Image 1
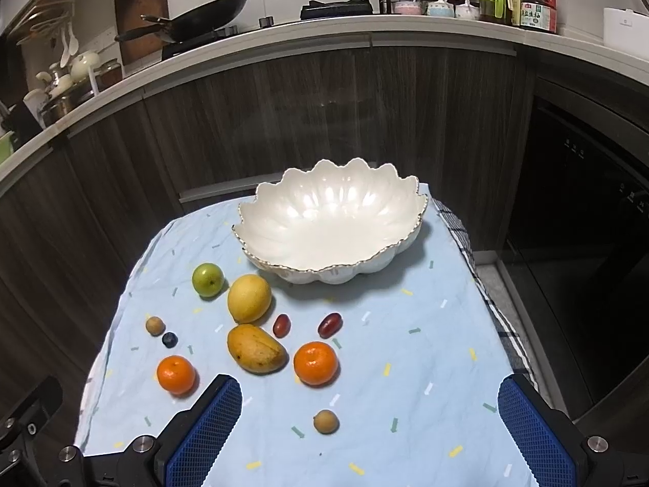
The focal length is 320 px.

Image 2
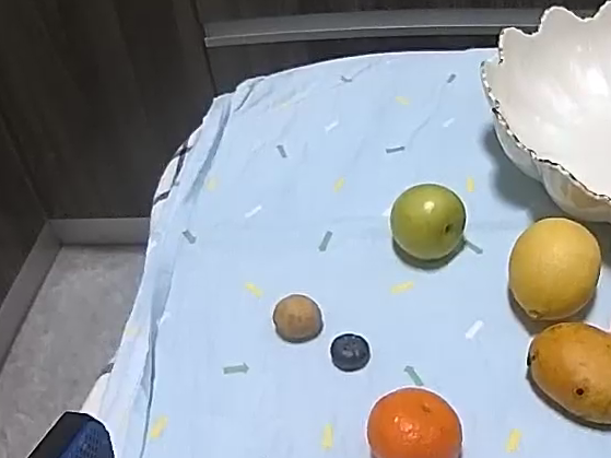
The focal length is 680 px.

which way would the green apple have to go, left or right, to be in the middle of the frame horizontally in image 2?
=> left
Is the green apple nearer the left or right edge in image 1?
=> left
